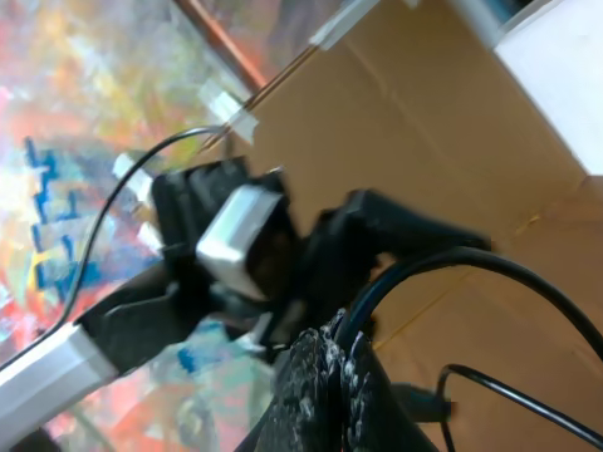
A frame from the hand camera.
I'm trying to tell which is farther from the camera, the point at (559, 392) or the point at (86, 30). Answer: point at (86, 30)
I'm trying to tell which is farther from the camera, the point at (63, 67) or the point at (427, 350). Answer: point at (63, 67)
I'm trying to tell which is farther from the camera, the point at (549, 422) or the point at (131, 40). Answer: point at (131, 40)
